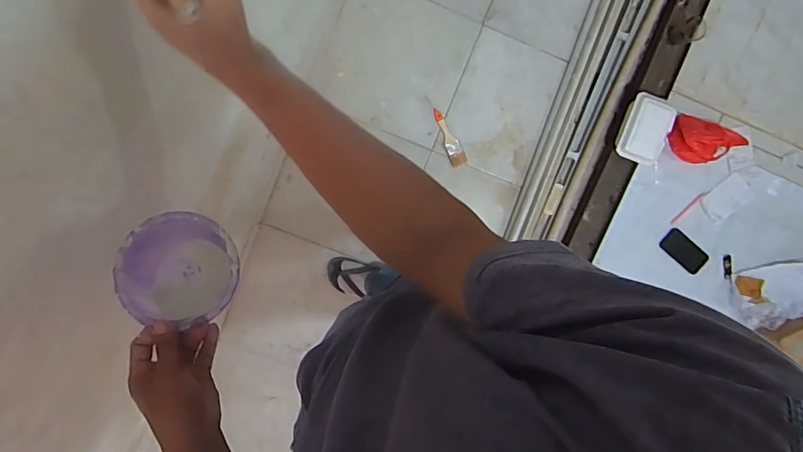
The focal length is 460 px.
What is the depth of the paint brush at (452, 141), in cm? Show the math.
Edges: (434, 107), (459, 166)
True span parallel to the image plane ≈ 19.7 cm
Apparent span = √((459 − 434)² + (166 − 107)²) = 64 px
Depth = focal length × true span / apparent span = 460 × 19.7 / 64 = 141.6 cm
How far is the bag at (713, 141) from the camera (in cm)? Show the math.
Edges: (674, 122), (748, 145)
True span parallel to the image plane ≈ 23.8 cm
Apparent span = √((748 − 674)² + (145 − 122)²) = 77 px
Depth = focal length × true span / apparent span = 460 × 23.8 / 77 = 142.2 cm
